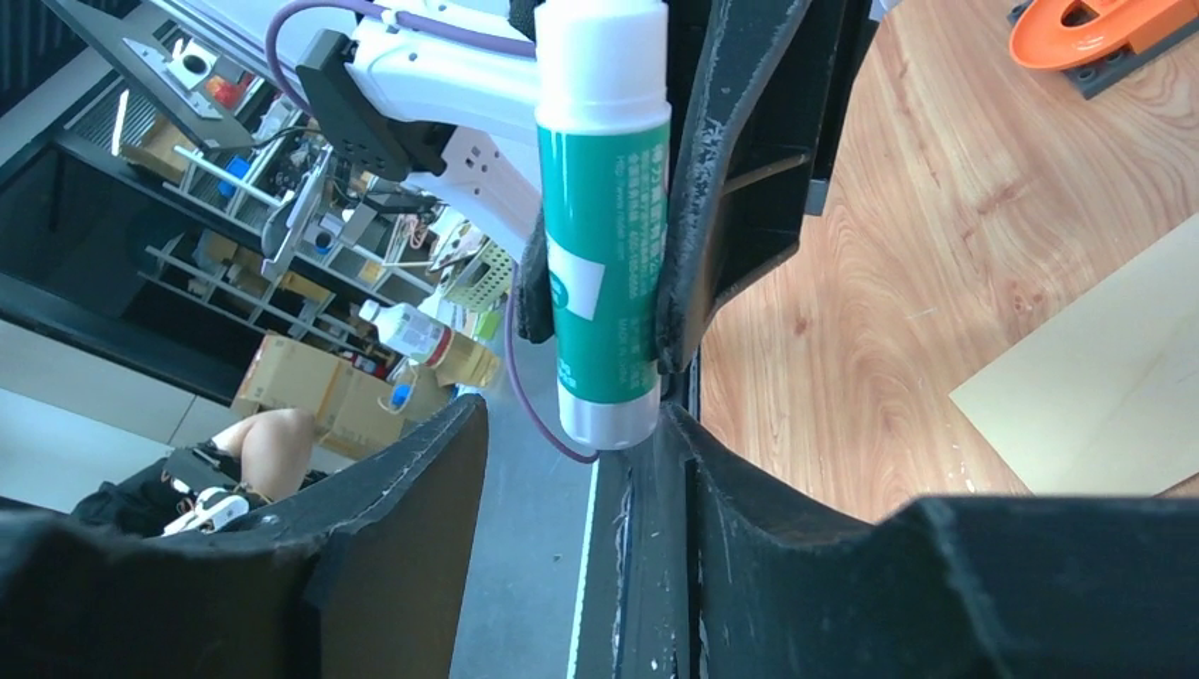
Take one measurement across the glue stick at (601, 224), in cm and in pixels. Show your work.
Physical size ≈ 1.8 cm
Endpoints: (546, 224), (665, 224)
Apparent size = 665 − 546 = 119 px
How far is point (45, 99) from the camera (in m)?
3.645
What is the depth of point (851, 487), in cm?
41.1
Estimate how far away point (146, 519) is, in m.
0.990
